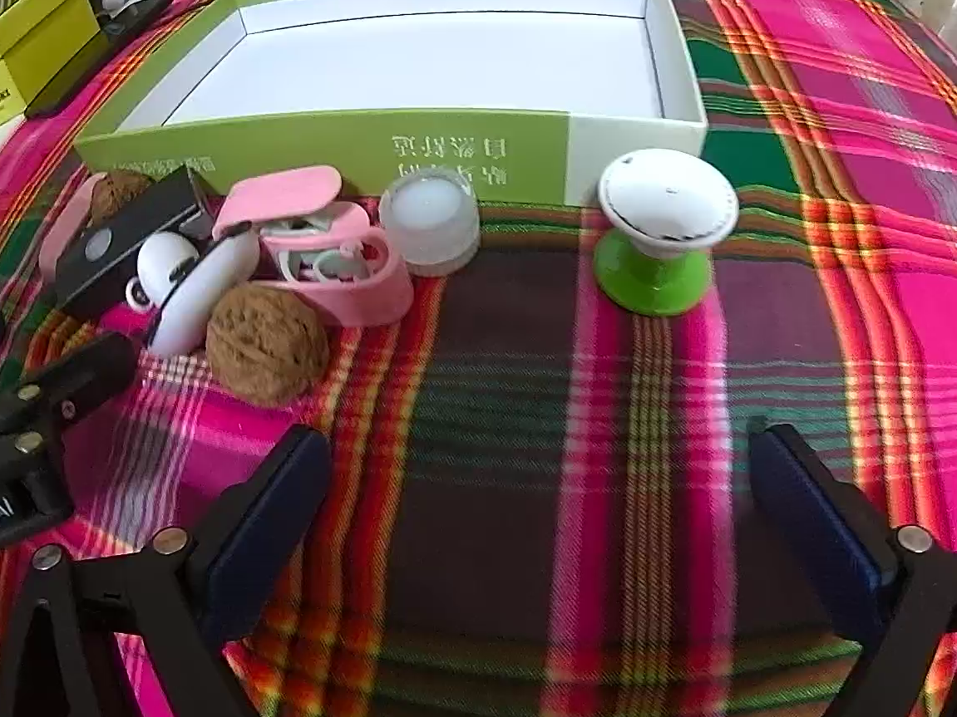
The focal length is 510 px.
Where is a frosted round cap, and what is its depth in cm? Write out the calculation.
Location: (431, 221)
Endpoints: (391, 243), (476, 200)
Apparent size = √((476 - 391)² + (243 - 200)²) = 95 px
True size ≈ 2.6 cm
Distance from the camera = focal length × true size / apparent size = 510 × 2.6 / 95 = 14.0 cm
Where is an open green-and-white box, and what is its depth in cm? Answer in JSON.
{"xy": [456, 153], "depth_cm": 14.7}
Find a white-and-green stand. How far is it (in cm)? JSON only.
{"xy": [659, 237], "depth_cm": 11.1}
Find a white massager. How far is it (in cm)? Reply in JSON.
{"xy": [194, 291], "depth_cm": 11.1}
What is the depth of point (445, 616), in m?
0.090
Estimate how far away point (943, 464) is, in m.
0.102
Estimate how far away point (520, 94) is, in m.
0.194
